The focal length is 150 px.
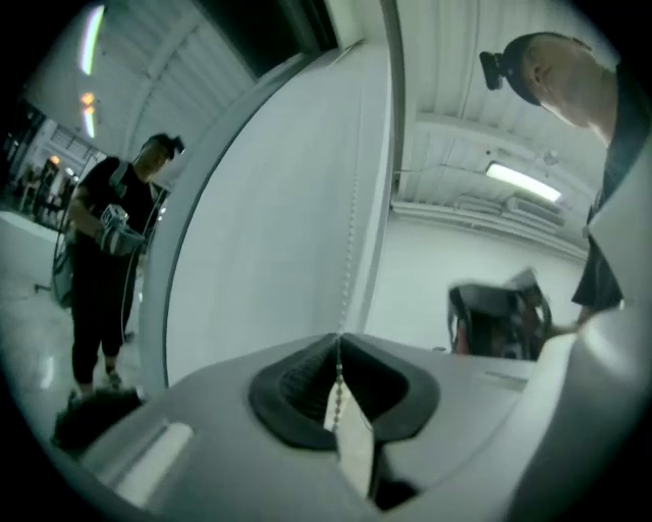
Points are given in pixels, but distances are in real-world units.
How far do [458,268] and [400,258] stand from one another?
0.979m

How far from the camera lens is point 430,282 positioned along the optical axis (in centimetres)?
210.1

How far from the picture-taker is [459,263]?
2030mm

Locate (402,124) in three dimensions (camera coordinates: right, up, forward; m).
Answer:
(0.680, 1.273, 1.103)

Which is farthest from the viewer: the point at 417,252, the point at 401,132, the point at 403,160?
the point at 417,252

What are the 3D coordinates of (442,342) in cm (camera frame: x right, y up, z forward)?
(169.0, -127.1, 185.8)

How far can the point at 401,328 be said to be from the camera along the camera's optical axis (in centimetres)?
204.8

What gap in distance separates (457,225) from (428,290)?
1.187 m

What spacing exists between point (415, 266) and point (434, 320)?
0.883 meters

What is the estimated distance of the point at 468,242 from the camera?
80.73 inches

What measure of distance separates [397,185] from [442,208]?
0.736 meters

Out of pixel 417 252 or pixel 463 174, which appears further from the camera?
pixel 417 252

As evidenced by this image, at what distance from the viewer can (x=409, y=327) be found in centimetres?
202.9

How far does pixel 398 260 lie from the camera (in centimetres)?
229.7

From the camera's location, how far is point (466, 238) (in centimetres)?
207.3

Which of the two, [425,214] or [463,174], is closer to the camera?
[463,174]

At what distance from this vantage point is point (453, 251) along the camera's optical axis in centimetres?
209.6
